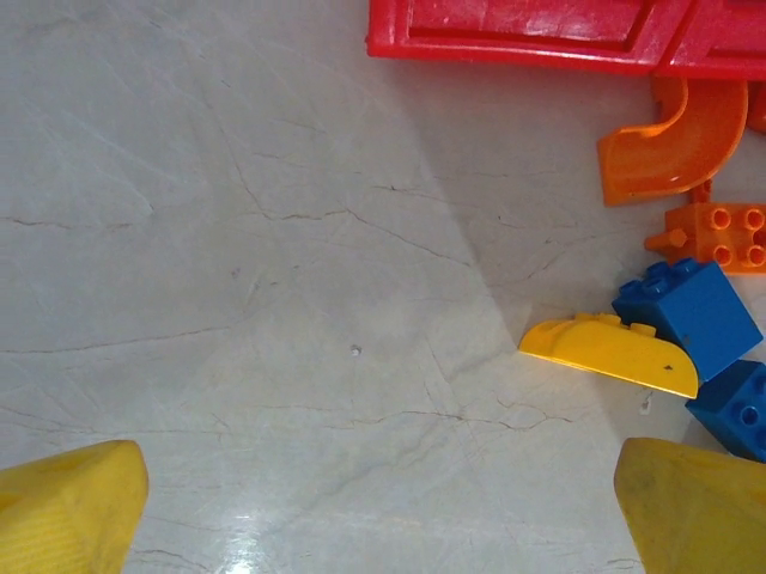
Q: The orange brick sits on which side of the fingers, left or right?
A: Right.
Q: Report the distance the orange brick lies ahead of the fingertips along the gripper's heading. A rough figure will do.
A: 0.12 metres.
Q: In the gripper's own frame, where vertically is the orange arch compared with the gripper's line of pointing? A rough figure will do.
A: Up: 0.04 metres.
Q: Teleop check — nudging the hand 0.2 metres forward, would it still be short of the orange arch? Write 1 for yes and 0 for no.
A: 0
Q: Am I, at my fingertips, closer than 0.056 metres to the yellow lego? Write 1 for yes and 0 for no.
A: 0
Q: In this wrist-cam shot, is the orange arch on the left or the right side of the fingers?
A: Right.
